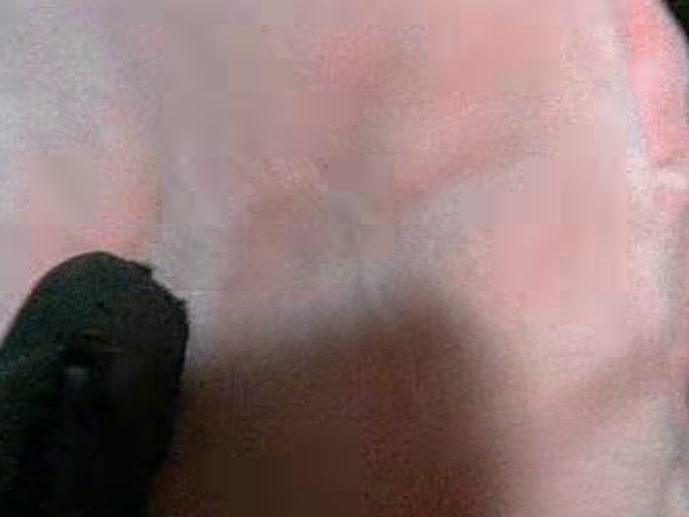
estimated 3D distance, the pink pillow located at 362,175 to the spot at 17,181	0.05 m
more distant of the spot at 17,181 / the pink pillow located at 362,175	The spot at 17,181
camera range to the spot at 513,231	0.07 m
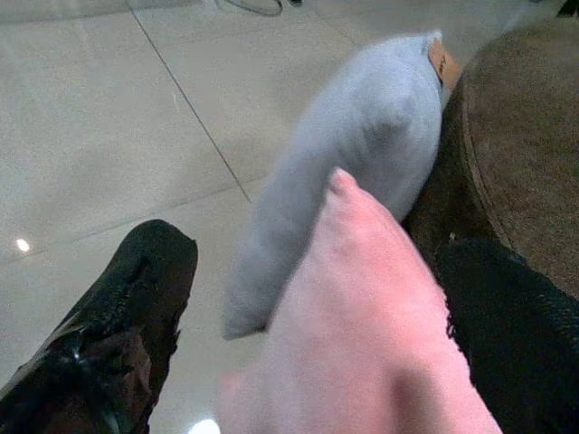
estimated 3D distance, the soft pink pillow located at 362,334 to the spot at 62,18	1.18 m
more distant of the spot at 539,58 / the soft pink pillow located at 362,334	The spot at 539,58
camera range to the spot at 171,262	0.08 m
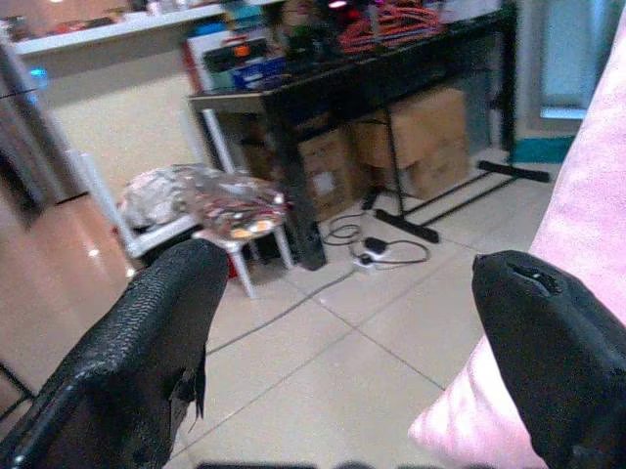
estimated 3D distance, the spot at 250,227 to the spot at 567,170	1.11 m
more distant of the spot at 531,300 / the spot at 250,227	The spot at 250,227
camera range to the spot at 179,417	0.07 m
